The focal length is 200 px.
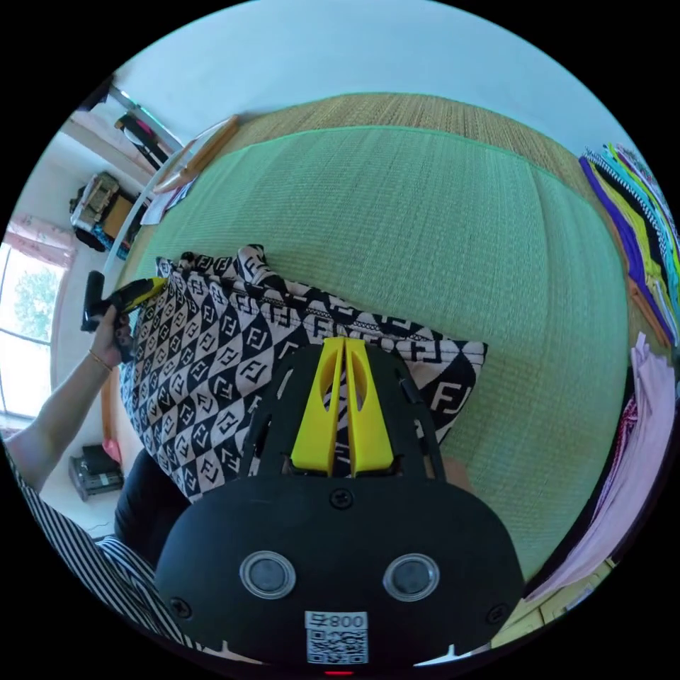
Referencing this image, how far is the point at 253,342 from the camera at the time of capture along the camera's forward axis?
0.26 m

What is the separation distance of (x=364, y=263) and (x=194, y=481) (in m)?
0.43

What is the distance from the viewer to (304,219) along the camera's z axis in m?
0.31

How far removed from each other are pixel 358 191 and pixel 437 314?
25.5cm

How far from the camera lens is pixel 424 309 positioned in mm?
236

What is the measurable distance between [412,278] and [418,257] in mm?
35

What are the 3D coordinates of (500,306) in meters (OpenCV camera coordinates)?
(0.202, -0.050, 0.207)

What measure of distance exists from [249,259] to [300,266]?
0.263 ft

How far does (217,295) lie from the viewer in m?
0.28

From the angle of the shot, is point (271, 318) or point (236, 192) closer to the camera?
point (271, 318)

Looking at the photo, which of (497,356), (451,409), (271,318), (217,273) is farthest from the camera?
(217,273)

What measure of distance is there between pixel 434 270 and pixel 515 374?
0.17m

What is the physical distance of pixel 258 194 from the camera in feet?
1.17

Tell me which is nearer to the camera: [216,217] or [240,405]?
[240,405]

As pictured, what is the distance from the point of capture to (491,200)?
0.22m

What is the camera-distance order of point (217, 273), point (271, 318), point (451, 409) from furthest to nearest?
point (217, 273) > point (271, 318) > point (451, 409)

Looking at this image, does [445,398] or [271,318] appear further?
[271,318]

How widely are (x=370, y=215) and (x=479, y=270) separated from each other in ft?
0.60

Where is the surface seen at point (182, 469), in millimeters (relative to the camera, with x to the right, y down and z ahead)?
(-273, 208, 229)

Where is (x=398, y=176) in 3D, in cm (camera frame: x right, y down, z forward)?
(9.8, -30.3, 27.1)

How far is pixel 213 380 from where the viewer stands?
25.7 centimetres

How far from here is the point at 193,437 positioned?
24.3 cm

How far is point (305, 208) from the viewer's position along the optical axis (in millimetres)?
310
